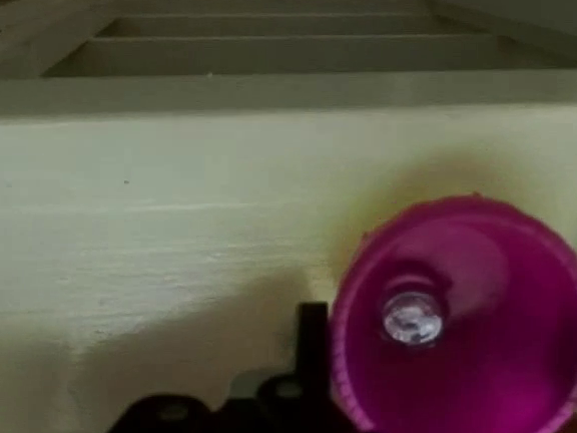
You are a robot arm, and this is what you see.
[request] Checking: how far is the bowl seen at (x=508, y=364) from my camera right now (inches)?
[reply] 6.4 in
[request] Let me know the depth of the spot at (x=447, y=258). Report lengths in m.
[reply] 0.166 m
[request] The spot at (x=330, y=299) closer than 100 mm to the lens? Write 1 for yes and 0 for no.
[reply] 0
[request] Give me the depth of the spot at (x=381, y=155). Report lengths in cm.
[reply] 22.7 cm
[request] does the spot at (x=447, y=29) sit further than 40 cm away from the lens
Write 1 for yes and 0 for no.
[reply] 1
